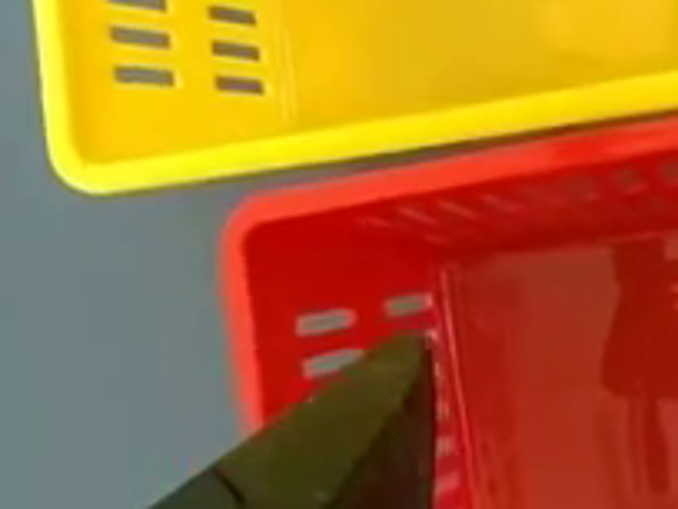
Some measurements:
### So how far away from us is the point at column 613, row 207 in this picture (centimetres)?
17.8 cm

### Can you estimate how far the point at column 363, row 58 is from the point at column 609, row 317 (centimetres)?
7.3 cm

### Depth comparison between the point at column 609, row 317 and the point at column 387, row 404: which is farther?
the point at column 609, row 317

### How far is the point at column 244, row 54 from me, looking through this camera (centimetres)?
22.1 cm

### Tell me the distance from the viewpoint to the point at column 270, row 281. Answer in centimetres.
17.6 cm

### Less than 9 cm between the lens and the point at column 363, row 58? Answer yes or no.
no

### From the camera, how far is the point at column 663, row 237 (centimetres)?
19.6 cm

